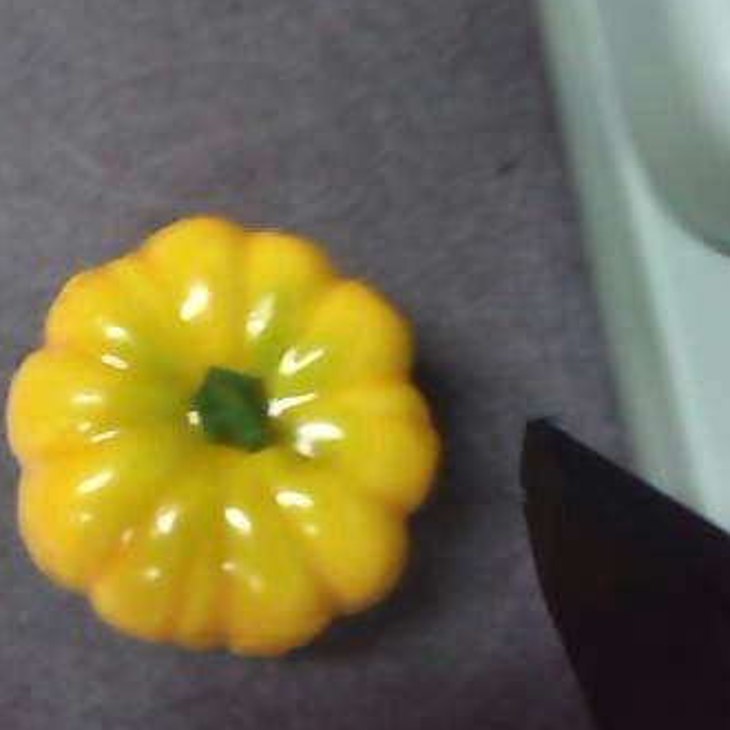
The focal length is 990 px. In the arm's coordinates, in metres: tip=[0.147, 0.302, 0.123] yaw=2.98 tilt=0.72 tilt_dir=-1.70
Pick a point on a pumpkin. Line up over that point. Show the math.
Pumpkin: at (224, 432)
Where the gripper would land: (234, 481)
Gap right in the picture: about -0.002 m
Gap up in the picture: about 0.008 m
Picture right, in the arm's axes = (cos(yaw), sin(yaw)) = (cos(2.98), sin(2.98)) = (-0.987, 0.161)
Picture up, in the arm's axes = (-sin(yaw), cos(yaw)) = (-0.161, -0.987)
Move = gap right * picture right + gap up * picture up = -0.002 * (-0.987, 0.161) + 0.008 * (-0.161, -0.987) = (0.001, -0.008) m
New position = tip + move = (0.147, 0.302) + (0.001, -0.008) = (0.148, 0.294) m
Length of the move = sqrt(0.001^2 + (-0.008)^2) = 0.008 m
Lined up to begin with (within 0.02 m)? 0.008 < 0.02, so yes
